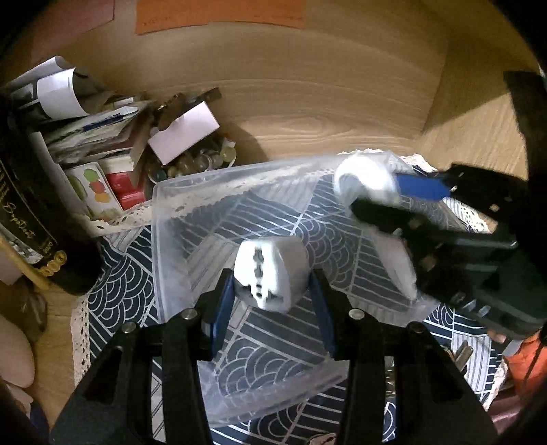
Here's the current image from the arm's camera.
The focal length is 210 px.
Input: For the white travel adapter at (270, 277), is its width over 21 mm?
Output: yes
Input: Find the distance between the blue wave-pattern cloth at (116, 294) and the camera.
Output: 144 mm
